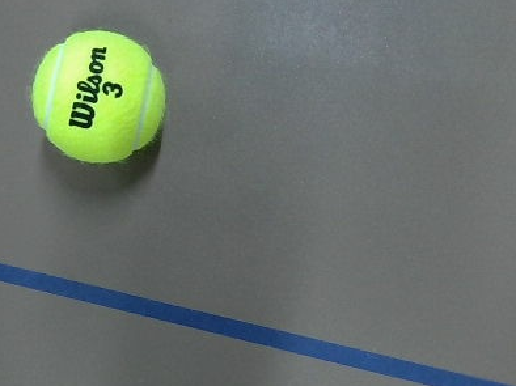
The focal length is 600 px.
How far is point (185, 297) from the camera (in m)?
0.342
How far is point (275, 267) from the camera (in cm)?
33.9
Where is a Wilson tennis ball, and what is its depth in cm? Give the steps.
Position in the image: (100, 90)
Edge pixels: (63, 42), (133, 150)
Size in the image = √((133 − 63)² + (150 − 42)²) = 129 px
Physical size ≈ 6.4 cm
Depth = focal length × physical size ÷ size in the image = 600 × 6.4 ÷ 129 = 29.8 cm
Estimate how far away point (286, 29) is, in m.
0.350
